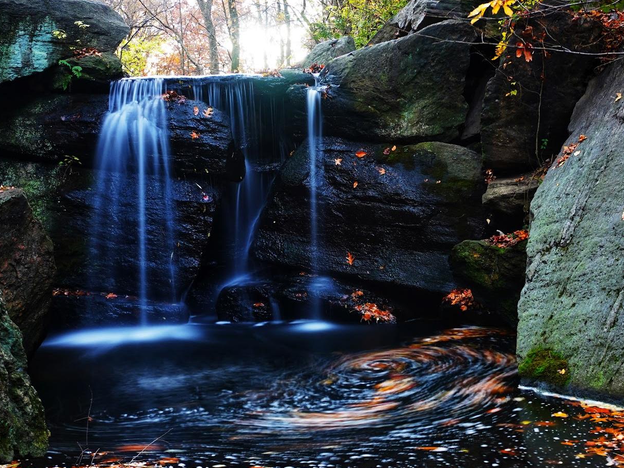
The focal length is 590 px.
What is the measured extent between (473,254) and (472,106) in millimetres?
2948

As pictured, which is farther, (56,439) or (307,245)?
(307,245)

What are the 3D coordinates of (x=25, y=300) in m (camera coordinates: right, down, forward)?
(-3.55, 0.83, 7.88)

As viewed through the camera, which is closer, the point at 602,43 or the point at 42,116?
the point at 602,43

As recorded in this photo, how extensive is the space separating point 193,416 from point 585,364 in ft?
13.1

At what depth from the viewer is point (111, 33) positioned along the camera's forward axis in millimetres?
12104

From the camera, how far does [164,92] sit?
11288 millimetres

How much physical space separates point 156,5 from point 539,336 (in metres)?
33.5

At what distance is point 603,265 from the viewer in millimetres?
6130

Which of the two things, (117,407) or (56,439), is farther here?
(117,407)

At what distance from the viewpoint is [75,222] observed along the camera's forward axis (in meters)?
11.0

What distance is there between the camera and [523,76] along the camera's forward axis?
8.62 m

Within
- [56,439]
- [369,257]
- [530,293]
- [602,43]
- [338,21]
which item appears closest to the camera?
[56,439]

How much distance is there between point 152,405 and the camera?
669 cm

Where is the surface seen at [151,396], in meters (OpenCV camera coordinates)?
(-1.82, 1.87, 7.03)

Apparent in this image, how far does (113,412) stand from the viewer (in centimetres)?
652

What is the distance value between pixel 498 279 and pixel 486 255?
0.41m

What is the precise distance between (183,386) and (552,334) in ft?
14.3

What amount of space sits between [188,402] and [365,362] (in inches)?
87.2

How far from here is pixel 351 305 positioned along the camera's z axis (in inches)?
391

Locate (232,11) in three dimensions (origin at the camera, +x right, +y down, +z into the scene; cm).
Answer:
(-262, -747, 2065)

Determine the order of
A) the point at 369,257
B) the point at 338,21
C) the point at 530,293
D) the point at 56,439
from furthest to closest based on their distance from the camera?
the point at 338,21 > the point at 369,257 > the point at 530,293 > the point at 56,439

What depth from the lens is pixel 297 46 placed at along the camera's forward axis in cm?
2838
